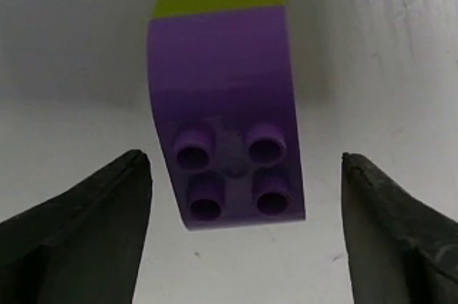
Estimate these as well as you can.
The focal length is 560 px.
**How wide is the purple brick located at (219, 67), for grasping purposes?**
31 mm

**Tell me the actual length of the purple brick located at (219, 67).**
54 mm

